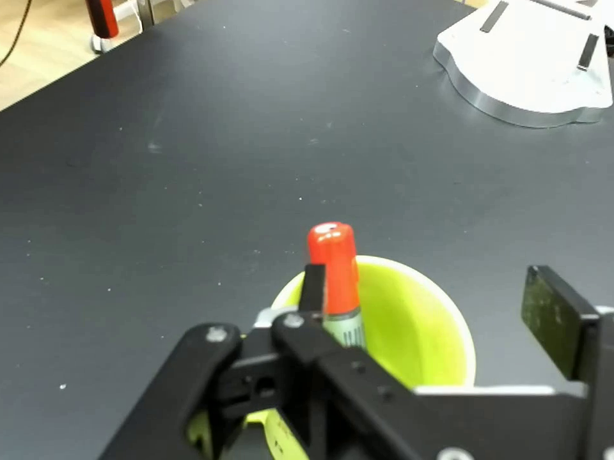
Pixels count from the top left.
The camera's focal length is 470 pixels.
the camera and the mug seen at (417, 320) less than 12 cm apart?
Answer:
no
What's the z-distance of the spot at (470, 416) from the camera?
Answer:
8.5 cm
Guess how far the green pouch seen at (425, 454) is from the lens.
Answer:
I'd need a view that shows the green pouch, and this one doesn't.
